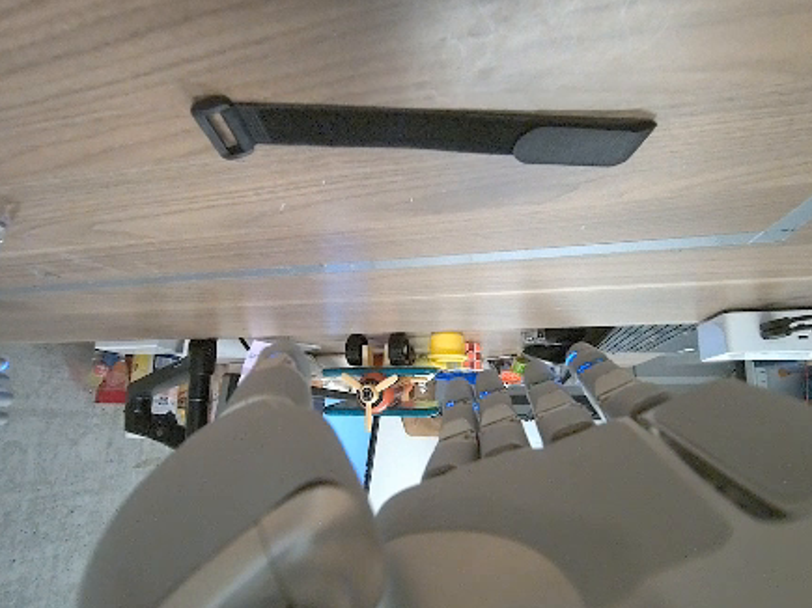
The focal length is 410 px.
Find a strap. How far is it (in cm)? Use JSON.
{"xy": [544, 138], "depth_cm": 18.8}
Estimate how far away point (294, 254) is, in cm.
33.5
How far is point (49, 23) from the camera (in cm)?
14.3
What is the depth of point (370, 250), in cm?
32.4
